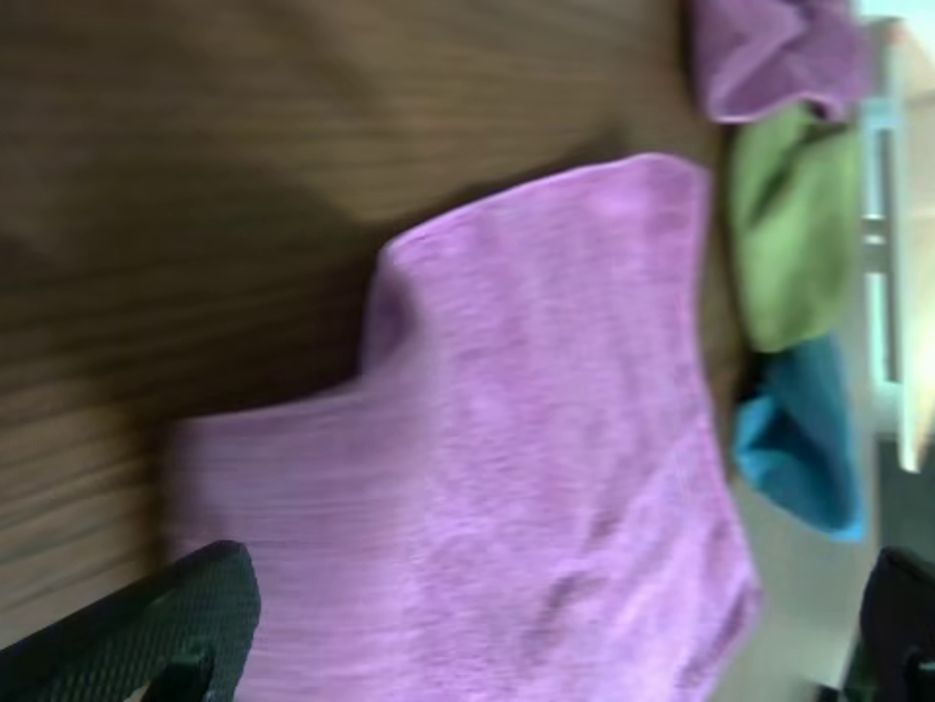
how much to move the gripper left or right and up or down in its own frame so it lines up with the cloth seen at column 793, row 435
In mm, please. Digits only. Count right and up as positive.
+158, -160
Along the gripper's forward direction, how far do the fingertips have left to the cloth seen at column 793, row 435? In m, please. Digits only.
0.280
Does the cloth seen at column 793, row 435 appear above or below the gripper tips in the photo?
above
